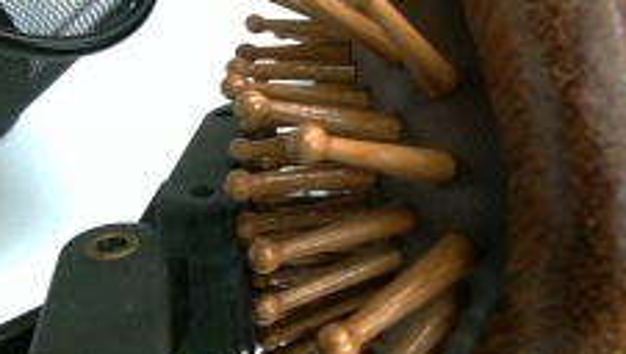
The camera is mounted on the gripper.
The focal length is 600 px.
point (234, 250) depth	8.7 centimetres
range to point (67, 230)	24.2 centimetres
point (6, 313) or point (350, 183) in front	Point (350, 183)
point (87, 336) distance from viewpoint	6.3 centimetres
